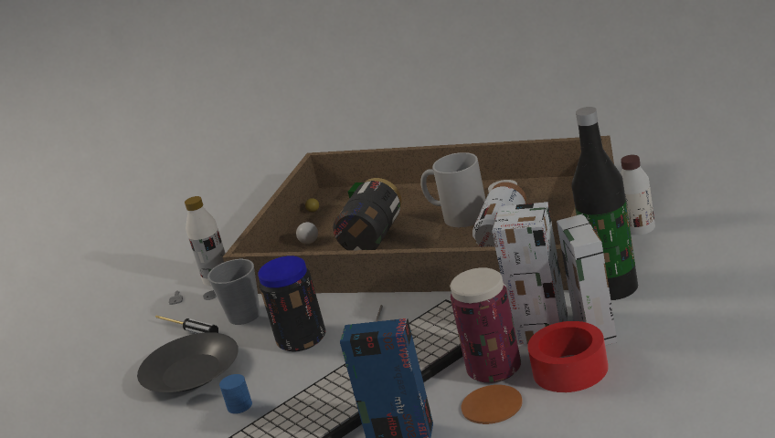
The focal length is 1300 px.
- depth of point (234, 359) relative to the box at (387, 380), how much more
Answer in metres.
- 0.30 m
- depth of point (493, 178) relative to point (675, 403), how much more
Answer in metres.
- 0.71 m
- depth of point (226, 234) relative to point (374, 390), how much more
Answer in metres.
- 0.74 m
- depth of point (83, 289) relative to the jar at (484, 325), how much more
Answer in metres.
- 0.59 m
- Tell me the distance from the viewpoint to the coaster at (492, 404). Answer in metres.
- 1.80 m
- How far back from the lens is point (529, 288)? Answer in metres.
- 1.87 m
